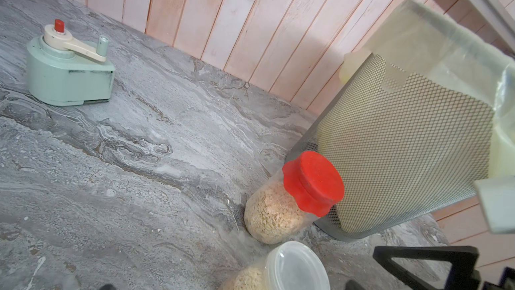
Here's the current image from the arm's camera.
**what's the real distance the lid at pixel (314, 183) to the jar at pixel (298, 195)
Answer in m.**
Estimated: 0.020 meters.

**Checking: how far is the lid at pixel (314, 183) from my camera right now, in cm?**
23.2 centimeters, roughly.

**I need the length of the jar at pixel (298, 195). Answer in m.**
Best guess, 0.134 meters.

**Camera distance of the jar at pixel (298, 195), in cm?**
The depth is 24.1 centimeters.

